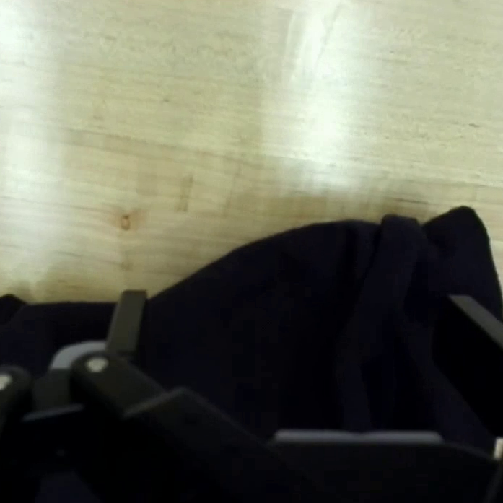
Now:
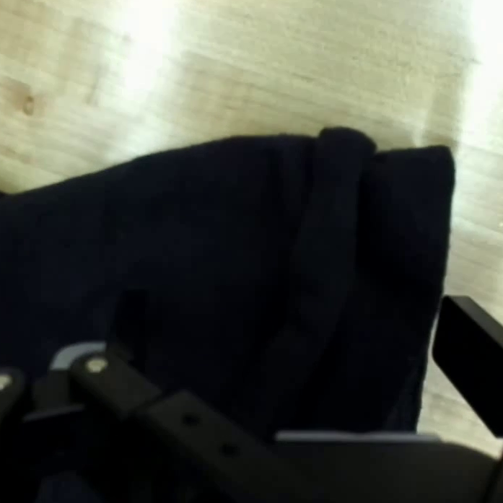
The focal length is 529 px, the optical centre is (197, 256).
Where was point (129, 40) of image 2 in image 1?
[207, 154]
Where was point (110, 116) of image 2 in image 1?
[198, 217]
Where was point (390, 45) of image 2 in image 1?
[411, 123]
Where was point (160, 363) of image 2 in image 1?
[294, 408]
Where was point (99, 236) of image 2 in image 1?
[223, 319]
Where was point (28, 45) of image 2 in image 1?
[119, 173]
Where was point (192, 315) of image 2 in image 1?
[312, 364]
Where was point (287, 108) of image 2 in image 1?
[342, 183]
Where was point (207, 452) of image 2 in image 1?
on the gripper
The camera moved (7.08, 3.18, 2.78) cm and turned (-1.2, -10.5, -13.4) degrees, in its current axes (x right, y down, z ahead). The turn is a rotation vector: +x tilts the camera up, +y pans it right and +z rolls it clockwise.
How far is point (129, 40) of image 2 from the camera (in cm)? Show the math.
In image 1: (207, 154)
Lens distortion: small
Corrected for the turn = (207, 154) rotated by (1.2, 10.5, 13.4) degrees = (330, 157)
Parallax in x = 330 - 129 = 201 px
Pixels from centre = 330 - 197 = 133 px
Depth = (focal length * move right - pixels from centre * move ahead) / parallax = (529 * 7.08 - 133 * 2.78) / 201 = (3745.32 - 369.74) / 201 = 3375.58 / 201 = 16.8 cm
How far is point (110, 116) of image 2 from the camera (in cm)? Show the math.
In image 1: (198, 217)
Lens distortion: small
Corrected for the turn = (198, 217) rotated by (1.2, 10.5, 13.4) degrees = (306, 218)
Parallax in x = 306 - 110 = 196 px
Pixels from centre = 306 - 197 = 109 px
Depth = (focal length * move right - pixels from centre * move ahead) / parallax = (529 * 7.08 - 109 * 2.78) / 196 = (3745.32 - 303.02) / 196 = 3442.3 / 196 = 17.6 cm
